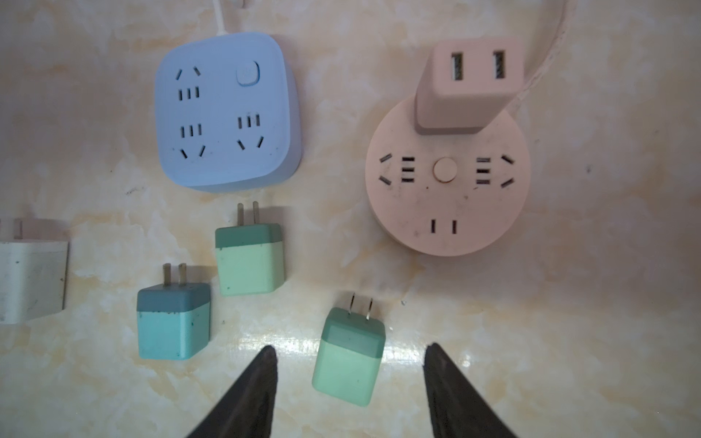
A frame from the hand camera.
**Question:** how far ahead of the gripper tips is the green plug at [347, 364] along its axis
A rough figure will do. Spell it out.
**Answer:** four centimetres

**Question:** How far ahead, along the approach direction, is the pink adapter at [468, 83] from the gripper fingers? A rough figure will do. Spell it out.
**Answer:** six centimetres

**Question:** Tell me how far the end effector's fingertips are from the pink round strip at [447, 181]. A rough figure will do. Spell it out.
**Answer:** eleven centimetres

